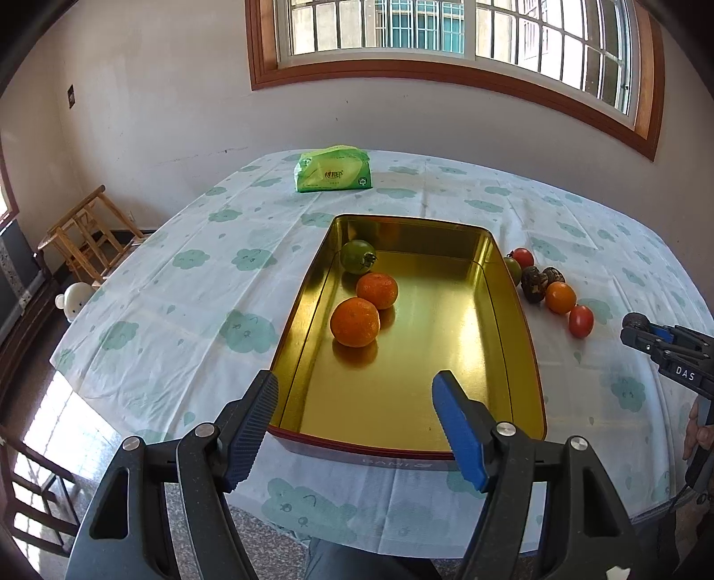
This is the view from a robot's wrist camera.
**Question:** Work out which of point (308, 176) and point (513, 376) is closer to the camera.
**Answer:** That's point (513, 376).

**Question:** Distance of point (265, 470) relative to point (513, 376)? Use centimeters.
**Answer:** That's roughly 19.8 cm.

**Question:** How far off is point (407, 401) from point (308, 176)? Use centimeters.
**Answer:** Looks like 40.2 cm.

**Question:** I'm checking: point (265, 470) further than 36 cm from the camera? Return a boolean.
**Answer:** False

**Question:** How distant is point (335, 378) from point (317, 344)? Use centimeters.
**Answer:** The distance is about 3.7 cm.

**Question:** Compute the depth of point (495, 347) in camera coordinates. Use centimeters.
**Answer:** Somewhere near 22.4 cm.

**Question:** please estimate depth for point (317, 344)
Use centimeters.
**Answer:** Roughly 23.4 cm from the viewpoint.

